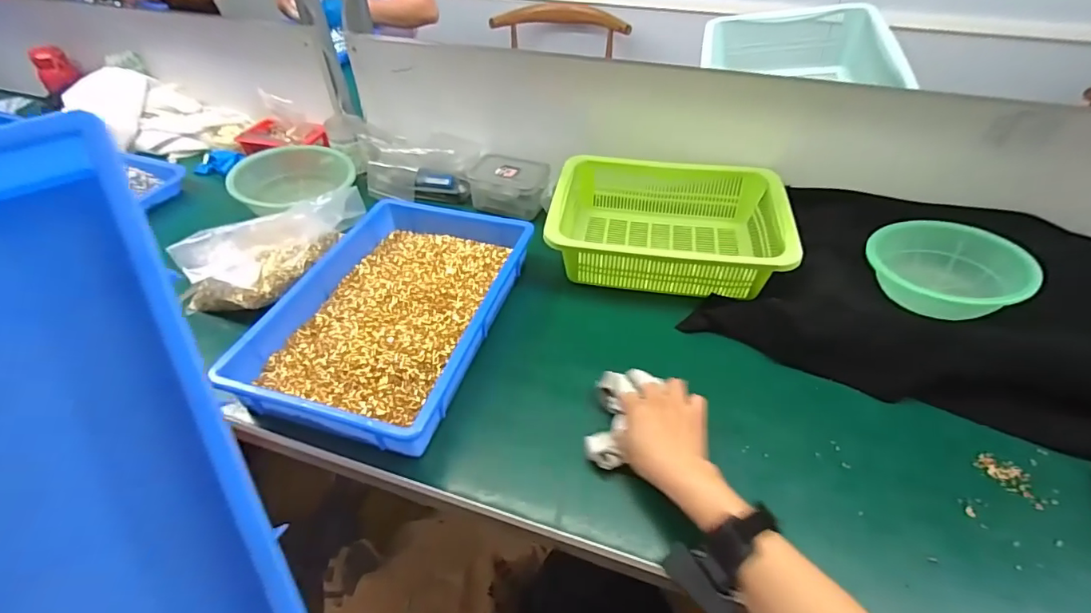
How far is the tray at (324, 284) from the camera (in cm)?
64.4
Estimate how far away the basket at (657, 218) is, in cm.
73.6
